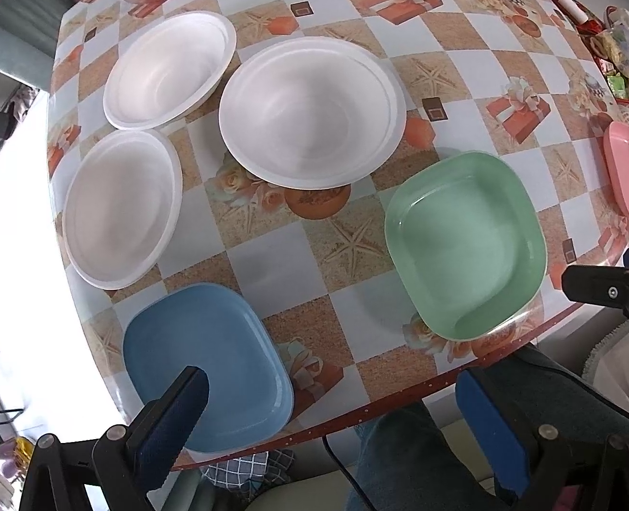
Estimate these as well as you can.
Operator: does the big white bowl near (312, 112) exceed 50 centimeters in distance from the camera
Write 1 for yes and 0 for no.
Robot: 0
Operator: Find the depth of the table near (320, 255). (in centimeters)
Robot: Roughly 23.5 centimeters.
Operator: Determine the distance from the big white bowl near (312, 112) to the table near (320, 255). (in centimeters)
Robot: 11.6 centimeters
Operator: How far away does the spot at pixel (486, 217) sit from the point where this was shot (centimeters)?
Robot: 23.1 centimeters, roughly.
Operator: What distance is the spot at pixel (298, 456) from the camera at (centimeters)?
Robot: I'd estimate 83.6 centimeters.
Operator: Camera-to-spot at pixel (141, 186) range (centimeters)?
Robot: Roughly 21.6 centimeters.
